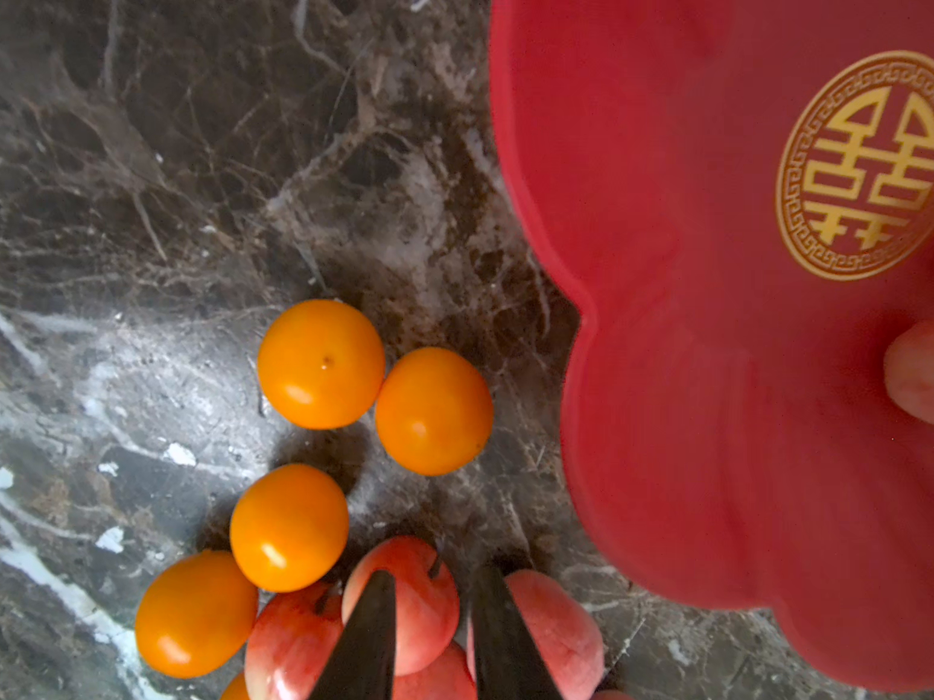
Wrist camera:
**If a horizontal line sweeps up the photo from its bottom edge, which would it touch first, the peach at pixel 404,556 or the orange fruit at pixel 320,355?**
the peach

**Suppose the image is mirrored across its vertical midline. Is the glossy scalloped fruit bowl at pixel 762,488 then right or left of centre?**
left

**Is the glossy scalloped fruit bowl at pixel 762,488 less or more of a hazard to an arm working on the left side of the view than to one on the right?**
less

